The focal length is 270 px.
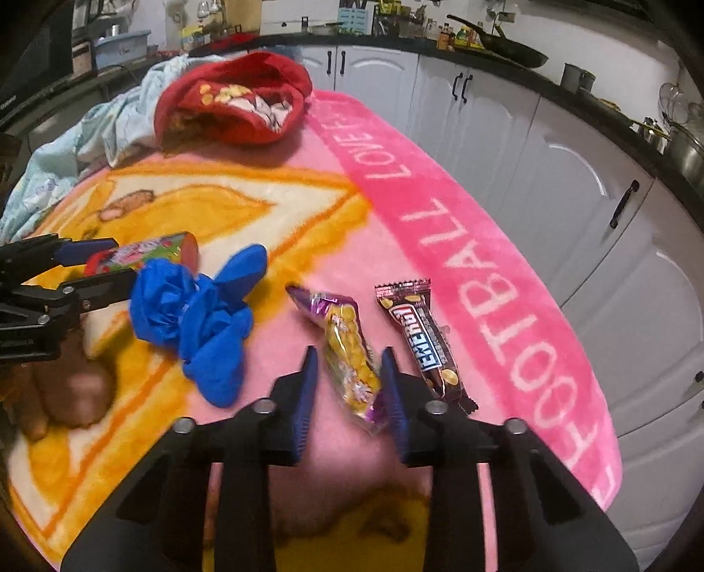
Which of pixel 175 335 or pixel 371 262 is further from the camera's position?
pixel 371 262

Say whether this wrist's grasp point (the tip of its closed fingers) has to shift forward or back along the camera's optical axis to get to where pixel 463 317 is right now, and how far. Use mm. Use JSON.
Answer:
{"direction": "forward", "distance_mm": 25}

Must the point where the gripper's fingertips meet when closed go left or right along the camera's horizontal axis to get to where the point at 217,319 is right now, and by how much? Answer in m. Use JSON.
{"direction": "left", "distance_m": 0.062}

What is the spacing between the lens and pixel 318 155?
0.268 meters

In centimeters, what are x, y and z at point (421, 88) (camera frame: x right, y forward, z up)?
(36.1, 104.1, 100.1)

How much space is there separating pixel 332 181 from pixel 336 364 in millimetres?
179

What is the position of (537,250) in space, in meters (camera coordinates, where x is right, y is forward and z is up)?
(0.527, 0.622, 0.109)

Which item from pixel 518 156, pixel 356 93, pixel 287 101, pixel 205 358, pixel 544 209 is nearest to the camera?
pixel 205 358

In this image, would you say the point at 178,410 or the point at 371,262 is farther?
the point at 371,262

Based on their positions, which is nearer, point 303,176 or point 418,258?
point 418,258

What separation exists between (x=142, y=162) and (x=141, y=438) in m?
0.365

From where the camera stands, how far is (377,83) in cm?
105.2

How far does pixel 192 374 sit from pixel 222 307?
0.119ft

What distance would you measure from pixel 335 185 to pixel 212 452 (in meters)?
0.221

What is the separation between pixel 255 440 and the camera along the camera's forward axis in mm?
62

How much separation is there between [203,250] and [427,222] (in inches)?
6.85

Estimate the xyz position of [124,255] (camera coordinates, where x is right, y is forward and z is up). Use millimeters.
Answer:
(-145, 129, 22)

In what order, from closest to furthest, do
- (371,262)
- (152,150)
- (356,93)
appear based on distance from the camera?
1. (371,262)
2. (152,150)
3. (356,93)

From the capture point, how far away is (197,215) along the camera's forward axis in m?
0.195

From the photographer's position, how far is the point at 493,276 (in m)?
0.178

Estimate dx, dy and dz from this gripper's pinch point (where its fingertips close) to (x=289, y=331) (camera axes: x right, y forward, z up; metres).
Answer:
(-0.033, 0.012, 0.014)

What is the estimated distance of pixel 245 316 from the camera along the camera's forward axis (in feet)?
0.432

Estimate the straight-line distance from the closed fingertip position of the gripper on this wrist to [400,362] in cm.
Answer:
2.6

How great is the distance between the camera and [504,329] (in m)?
0.151

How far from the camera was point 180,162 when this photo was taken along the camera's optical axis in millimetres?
258

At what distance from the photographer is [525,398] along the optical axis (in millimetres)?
123

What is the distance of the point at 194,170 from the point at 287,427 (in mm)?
287
